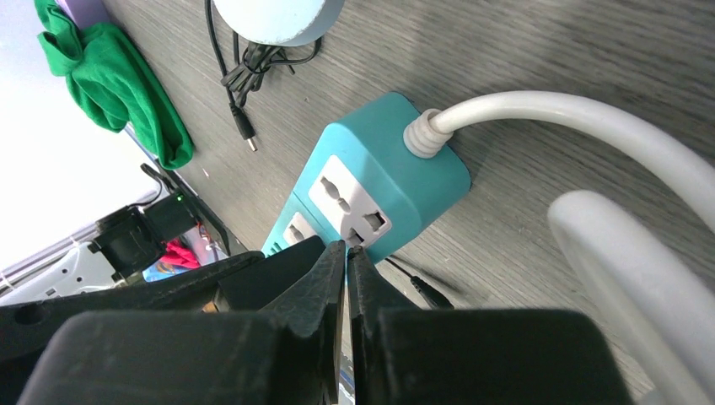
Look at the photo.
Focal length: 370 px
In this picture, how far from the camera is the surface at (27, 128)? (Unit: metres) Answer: 0.62 metres
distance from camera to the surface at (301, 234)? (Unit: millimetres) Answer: 186 millimetres
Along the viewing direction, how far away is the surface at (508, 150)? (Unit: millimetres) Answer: 113 millimetres
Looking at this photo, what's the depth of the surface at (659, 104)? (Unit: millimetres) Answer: 79 millimetres
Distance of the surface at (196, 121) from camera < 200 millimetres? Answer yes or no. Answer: no
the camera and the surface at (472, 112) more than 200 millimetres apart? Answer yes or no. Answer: no
